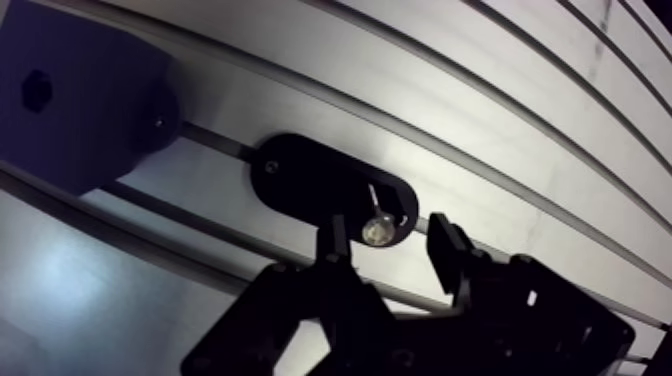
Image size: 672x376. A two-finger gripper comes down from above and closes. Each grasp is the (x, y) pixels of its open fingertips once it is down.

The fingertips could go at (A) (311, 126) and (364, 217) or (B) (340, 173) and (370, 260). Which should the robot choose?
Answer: B

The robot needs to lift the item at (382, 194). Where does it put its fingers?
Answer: [[343, 167], [393, 253]]

